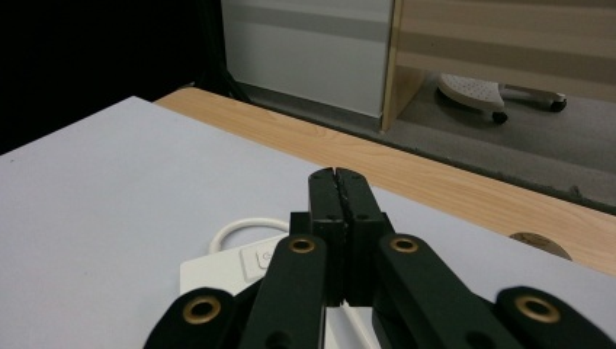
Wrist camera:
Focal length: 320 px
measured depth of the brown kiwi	Not in the image.
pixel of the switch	(259, 259)
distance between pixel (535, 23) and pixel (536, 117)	0.7 metres.
